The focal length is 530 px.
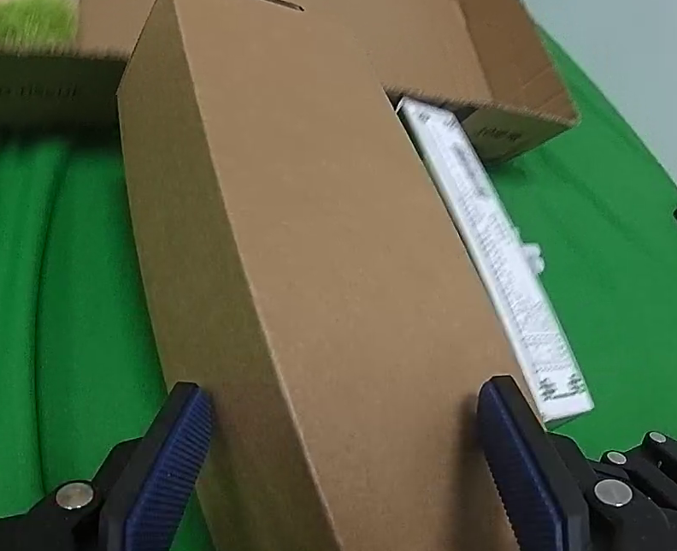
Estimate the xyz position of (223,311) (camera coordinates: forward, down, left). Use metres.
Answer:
(0.124, 0.009, 0.028)

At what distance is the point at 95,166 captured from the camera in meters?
0.231

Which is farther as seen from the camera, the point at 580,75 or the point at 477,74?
the point at 580,75

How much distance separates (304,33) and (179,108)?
0.058 metres

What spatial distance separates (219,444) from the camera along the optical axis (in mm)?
128

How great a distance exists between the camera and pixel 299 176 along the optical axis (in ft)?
0.452

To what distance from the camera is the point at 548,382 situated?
191mm

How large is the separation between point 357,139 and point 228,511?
114 mm

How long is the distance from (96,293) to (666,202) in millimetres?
634

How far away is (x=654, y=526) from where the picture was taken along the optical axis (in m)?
0.064

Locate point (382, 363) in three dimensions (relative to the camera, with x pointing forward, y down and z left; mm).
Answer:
(120, 20, -10)

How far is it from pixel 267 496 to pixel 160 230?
8.5 cm

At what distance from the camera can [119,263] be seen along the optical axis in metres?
0.210

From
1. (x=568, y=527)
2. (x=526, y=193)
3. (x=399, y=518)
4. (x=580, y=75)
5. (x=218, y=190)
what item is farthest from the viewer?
(x=580, y=75)

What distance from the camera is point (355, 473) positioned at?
0.341 feet

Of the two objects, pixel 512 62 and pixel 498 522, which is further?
pixel 512 62

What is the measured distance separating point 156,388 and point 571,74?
0.744 metres

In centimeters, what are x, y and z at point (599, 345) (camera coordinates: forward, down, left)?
(32.6, 4.9, -17.8)

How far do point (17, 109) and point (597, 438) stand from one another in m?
0.368

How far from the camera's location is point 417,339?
128 mm

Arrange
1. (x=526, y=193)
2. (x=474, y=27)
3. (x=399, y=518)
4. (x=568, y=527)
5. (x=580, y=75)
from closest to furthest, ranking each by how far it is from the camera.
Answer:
1. (x=568, y=527)
2. (x=399, y=518)
3. (x=526, y=193)
4. (x=474, y=27)
5. (x=580, y=75)

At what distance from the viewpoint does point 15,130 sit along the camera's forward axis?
21.6 centimetres

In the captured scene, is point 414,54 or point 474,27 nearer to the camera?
point 414,54
